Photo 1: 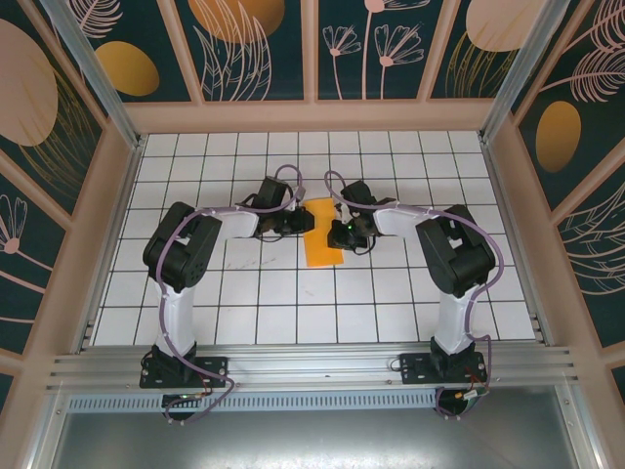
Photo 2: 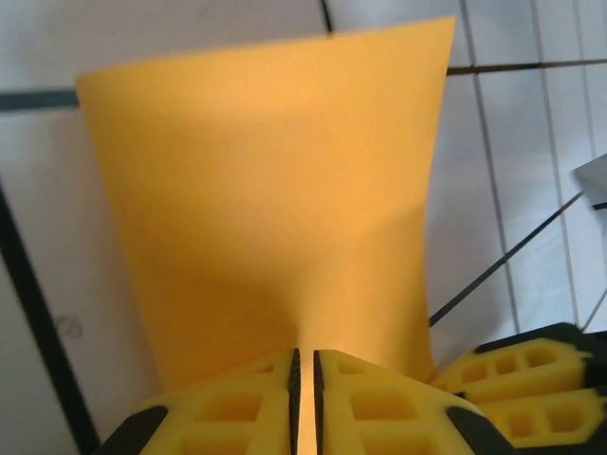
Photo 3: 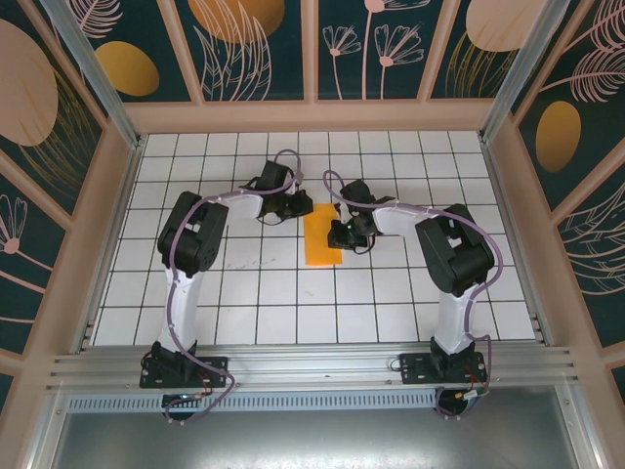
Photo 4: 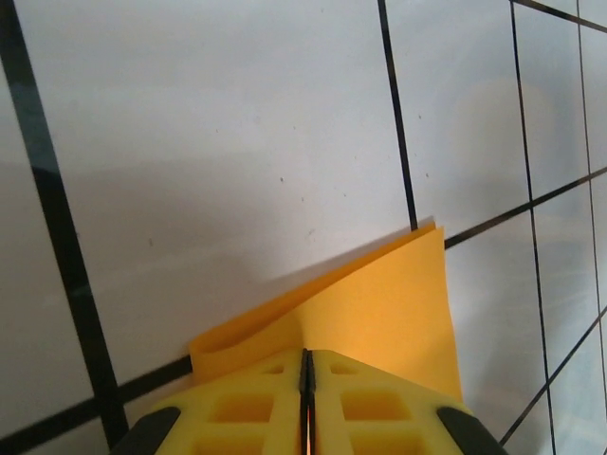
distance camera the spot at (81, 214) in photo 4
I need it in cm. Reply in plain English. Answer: Roughly 6.7 cm.
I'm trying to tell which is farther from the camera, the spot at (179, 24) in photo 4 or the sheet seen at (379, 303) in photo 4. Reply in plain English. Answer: The sheet seen at (379, 303) in photo 4.
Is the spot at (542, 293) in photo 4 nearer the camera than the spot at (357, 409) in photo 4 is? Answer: no
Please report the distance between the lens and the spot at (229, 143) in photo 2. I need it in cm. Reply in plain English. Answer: Estimated at 8.1 cm.
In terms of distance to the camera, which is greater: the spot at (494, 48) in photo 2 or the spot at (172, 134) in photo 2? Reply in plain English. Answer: The spot at (494, 48) in photo 2, it's more distant.
